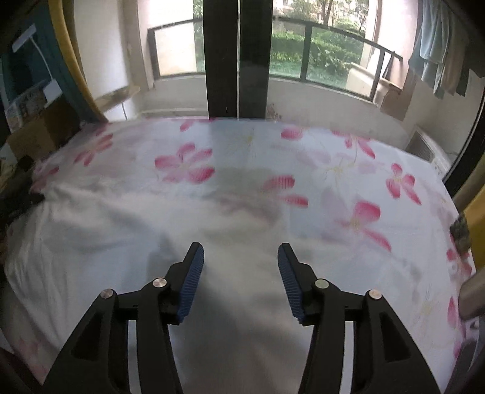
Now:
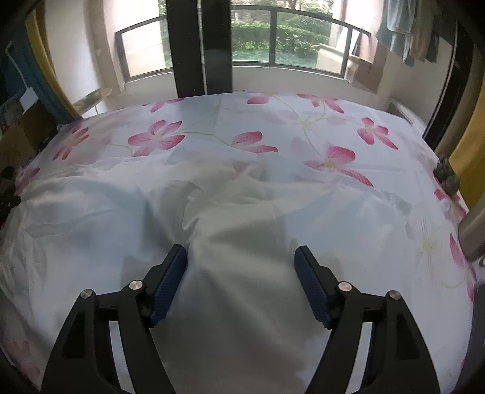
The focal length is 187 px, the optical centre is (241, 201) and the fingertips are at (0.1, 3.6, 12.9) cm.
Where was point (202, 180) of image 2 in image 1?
[230, 232]
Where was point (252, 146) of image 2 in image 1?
[283, 195]
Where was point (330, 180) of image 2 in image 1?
[354, 243]
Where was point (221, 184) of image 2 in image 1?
[251, 242]
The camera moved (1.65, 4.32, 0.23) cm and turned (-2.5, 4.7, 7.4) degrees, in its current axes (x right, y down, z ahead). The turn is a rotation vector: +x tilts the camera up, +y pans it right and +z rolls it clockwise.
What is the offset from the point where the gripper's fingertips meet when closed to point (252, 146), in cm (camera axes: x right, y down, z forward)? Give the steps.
Match in image 1: (283, 195)
Lens distortion: small
Corrected for the turn = (283, 195) rotated by (2.5, -4.7, -7.4) degrees = (266, 183)
Disparity in y = 183 − 146 = 37 px
Pixels from centre = 183 − 201 = -18 px
Depth = (focal length × move down − pixels from centre × move ahead) / disparity = (187 × 4.32 − (-18) × 0.23) / 37 = (807.84 − (-4.14)) / 37 = 811.98 / 37 = 21.9 cm
Right of the camera ≈ 1.3 cm
Down from the camera ≈ -6.6 cm
From the fingertips = (right, down, depth) − fingertips = (1.3, -6.6, 21.9) − (0.1, 3.6, 12.9) = (1.2, -10.2, 9.0) cm
Between the fingers? no
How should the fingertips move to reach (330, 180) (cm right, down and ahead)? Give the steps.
Match in image 1: (354, 243)
Lens distortion: too large to triangulate
Depth by eye ≈ 17.7 cm
Right of the camera ≈ 9.1 cm
Down from the camera ≈ -2.2 cm
From the fingertips = (right, down, depth) − fingertips = (9.1, -2.2, 17.7) − (0.1, 3.6, 12.9) = (9.0, -5.8, 4.8) cm
Between the fingers? no
